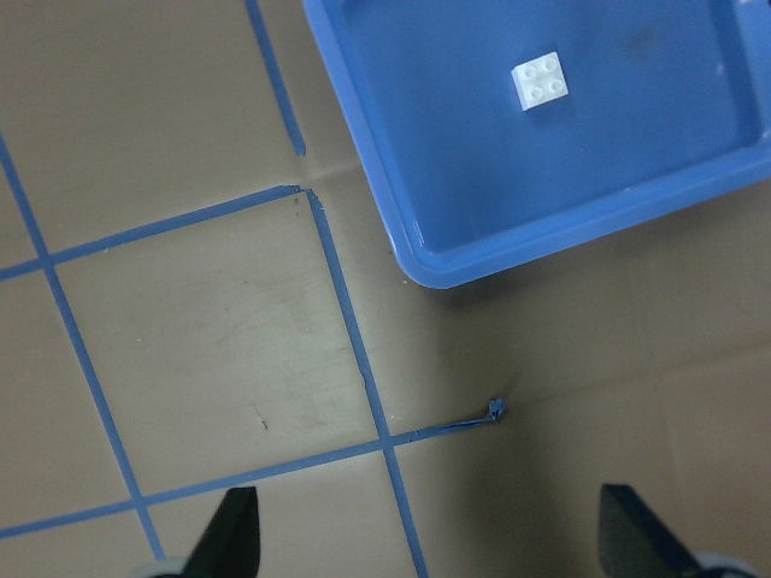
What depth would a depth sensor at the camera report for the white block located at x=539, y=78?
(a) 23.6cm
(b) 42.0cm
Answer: (b) 42.0cm
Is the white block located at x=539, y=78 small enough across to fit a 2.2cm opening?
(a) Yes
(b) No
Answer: (b) No
